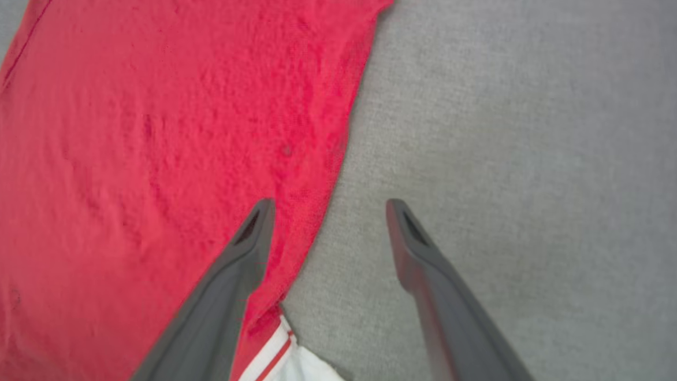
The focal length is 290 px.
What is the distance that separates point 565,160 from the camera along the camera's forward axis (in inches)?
7.18

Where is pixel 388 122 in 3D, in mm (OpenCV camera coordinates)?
(34, -46, 192)

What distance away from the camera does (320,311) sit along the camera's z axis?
0.184 metres

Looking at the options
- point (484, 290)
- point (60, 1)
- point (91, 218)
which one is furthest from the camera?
point (60, 1)

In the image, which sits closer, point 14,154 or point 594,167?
point 594,167

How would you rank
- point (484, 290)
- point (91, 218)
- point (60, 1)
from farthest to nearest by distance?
point (60, 1) → point (91, 218) → point (484, 290)

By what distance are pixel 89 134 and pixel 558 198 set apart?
34.2 centimetres

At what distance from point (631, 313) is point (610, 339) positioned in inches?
0.84

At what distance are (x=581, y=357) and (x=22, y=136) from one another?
1.483 feet

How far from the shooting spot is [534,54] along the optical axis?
193 millimetres

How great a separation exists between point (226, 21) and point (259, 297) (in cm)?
20.7

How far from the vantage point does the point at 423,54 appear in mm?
197

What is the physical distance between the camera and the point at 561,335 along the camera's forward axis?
0.573ft

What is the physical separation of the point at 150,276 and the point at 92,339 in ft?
0.253

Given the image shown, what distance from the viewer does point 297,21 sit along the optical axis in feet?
0.672

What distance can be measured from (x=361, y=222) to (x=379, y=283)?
4.1 cm

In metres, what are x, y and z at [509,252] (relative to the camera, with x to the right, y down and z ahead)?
(0.107, 0.039, 0.179)

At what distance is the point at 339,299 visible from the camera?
0.603ft

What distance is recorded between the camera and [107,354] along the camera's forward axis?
0.201 meters

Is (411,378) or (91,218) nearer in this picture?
(411,378)

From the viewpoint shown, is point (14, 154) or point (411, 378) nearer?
point (411, 378)

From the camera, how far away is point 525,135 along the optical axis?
0.609 feet

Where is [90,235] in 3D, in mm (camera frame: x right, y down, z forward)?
(-191, 35, 203)
